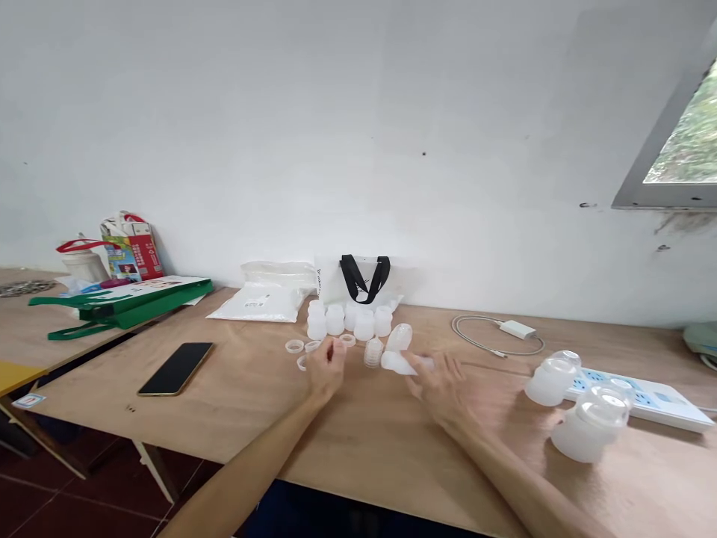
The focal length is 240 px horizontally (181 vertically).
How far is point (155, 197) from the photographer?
803 mm

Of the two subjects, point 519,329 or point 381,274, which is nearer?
point 381,274

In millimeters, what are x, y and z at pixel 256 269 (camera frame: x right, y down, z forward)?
(-381, 4, 853)

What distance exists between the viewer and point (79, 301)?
566 millimetres

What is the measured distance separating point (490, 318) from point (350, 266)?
1.675 feet

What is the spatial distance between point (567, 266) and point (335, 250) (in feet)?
2.208

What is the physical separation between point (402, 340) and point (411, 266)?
14.14 inches

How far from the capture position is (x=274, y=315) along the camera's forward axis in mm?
653

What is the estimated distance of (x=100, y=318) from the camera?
631 millimetres

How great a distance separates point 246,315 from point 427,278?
58.4 cm

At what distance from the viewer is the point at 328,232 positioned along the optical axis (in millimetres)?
760

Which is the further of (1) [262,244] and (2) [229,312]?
(1) [262,244]

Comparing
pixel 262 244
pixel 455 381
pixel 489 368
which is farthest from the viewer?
pixel 262 244

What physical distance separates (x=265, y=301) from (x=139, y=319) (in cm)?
36.8

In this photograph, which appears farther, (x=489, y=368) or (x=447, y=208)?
(x=447, y=208)

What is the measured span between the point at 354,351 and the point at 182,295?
0.646 m

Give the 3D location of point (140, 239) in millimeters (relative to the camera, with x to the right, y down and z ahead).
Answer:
(-795, -141, 783)

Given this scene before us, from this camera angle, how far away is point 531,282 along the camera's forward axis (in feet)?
2.583

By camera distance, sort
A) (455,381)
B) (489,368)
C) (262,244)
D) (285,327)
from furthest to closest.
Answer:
(262,244)
(285,327)
(489,368)
(455,381)

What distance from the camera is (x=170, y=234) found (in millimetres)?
855

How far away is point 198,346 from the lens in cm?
55.7

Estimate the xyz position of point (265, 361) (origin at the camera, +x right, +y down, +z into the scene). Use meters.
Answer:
(-0.214, 0.283, 0.524)

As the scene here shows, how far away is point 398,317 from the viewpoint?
2.530 ft
